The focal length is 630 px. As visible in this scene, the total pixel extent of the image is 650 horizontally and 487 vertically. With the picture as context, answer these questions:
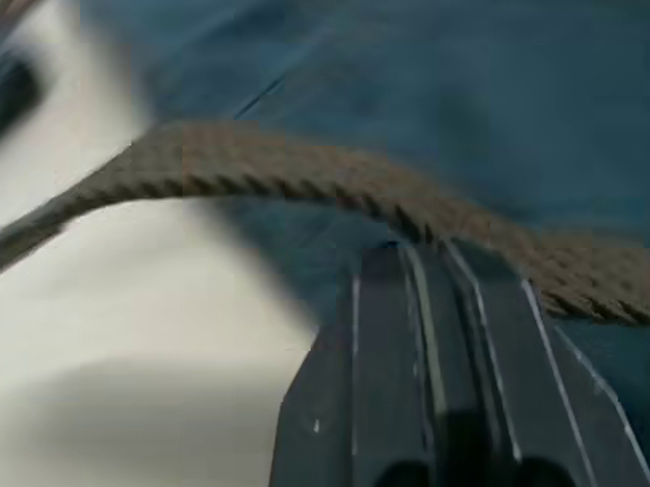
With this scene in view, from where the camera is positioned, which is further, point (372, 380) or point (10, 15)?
point (10, 15)

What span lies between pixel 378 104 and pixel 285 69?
1.85 inches

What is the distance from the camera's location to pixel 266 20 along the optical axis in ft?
0.86

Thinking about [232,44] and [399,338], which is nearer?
[399,338]

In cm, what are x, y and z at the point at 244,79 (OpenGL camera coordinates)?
(-3.1, 6.3, -24.3)

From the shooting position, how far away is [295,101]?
22.5 cm

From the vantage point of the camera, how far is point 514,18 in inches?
8.29

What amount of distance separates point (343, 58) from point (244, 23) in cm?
5.9

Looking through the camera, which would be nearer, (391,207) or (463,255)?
(463,255)

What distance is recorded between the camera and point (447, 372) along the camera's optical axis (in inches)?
2.48

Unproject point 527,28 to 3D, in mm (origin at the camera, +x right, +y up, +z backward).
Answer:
(69, 73, -206)

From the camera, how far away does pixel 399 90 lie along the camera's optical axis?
0.21 meters

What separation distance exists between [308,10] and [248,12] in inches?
1.16

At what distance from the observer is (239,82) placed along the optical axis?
243mm

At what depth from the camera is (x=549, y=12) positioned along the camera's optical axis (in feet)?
0.68

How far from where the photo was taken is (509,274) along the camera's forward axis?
71 mm

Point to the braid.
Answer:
(276, 175)

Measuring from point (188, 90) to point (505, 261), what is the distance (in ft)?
0.69
